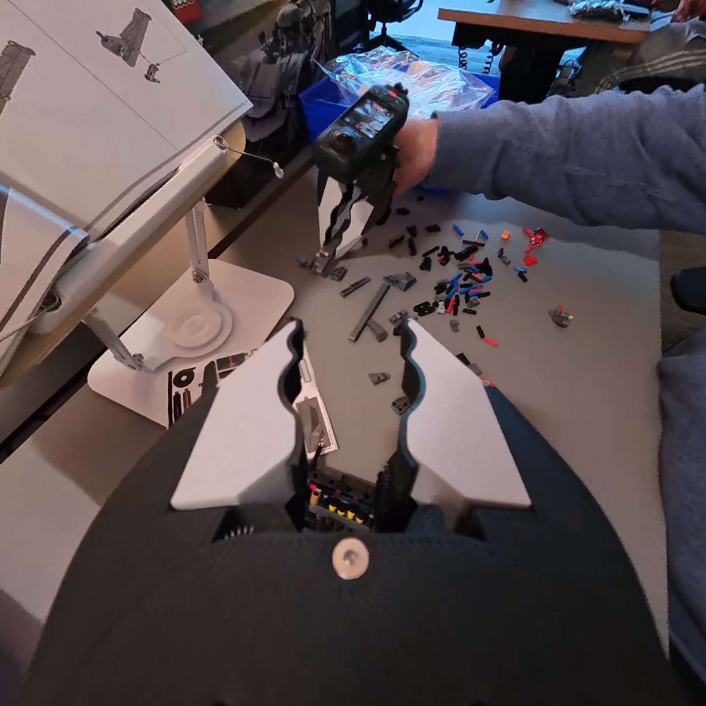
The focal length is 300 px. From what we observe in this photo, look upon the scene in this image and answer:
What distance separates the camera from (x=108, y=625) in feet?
0.147

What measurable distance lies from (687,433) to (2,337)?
503 mm

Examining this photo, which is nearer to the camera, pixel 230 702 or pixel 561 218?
pixel 230 702

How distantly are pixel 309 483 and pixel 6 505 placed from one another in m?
0.285

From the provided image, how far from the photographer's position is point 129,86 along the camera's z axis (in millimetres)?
228

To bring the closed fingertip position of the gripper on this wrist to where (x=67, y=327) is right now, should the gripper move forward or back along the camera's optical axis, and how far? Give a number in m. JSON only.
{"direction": "forward", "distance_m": 0.036}

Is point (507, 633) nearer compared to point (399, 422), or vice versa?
point (507, 633)

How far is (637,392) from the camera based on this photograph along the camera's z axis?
32.0 cm

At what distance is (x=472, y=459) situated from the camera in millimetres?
70

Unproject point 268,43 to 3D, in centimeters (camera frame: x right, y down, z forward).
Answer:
(-12.4, -45.5, 43.5)

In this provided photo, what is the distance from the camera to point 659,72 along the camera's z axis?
1296 millimetres

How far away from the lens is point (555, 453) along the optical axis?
71 millimetres

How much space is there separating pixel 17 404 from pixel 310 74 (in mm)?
671

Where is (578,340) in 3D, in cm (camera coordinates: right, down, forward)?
(27.0, -1.5, 35.5)

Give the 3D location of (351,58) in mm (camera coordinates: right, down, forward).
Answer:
(-3, -523, 527)

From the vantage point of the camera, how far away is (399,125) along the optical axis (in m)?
0.293

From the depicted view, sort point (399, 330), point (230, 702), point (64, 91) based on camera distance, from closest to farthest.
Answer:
point (230, 702) → point (64, 91) → point (399, 330)

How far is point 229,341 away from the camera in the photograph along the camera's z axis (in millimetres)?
362

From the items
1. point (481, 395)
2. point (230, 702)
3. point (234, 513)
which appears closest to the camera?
point (230, 702)

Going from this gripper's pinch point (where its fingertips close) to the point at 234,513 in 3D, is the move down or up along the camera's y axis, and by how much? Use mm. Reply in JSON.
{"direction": "down", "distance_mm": 49}

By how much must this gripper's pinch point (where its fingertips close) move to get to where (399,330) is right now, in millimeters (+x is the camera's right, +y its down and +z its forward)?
(56, -12, 210)

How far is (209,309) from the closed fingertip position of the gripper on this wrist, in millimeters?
292

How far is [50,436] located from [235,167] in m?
0.426

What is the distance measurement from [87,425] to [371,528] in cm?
31.3

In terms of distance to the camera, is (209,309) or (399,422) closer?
(399,422)

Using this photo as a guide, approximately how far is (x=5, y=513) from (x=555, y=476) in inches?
17.15

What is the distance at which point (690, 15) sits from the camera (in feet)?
3.497
